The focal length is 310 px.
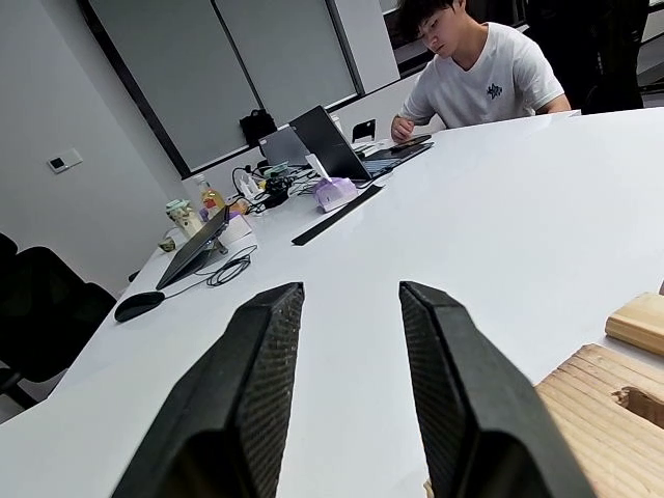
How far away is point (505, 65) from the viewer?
945 mm

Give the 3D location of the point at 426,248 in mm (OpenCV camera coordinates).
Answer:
(118, -28, 435)

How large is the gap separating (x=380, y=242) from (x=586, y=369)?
35.1 cm

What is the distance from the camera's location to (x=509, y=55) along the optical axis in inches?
36.63

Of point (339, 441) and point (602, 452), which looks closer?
point (602, 452)

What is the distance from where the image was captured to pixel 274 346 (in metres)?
0.072

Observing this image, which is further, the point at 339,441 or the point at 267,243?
the point at 267,243

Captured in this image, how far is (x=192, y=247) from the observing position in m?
0.832

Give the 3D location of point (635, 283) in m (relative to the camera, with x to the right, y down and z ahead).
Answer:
(0.240, 0.012, 0.256)

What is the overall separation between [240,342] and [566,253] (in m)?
0.355

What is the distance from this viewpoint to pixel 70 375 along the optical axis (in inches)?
20.92

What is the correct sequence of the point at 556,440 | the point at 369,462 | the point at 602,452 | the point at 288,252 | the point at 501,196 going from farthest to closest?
the point at 288,252, the point at 501,196, the point at 369,462, the point at 602,452, the point at 556,440

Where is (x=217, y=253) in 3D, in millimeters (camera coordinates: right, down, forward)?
(-326, -40, 823)

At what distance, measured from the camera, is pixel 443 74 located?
42.12 inches

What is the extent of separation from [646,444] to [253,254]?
2.192 feet

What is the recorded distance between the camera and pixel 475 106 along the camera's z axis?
40.95 inches

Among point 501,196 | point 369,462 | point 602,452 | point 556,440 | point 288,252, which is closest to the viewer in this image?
point 556,440

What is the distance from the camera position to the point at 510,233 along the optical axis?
1.266 feet

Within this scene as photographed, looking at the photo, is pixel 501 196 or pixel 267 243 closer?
pixel 501 196

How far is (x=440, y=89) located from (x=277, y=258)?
0.894 m

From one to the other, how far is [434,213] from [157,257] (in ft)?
3.139

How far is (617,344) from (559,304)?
0.057m

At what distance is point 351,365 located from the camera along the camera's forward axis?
0.984 ft
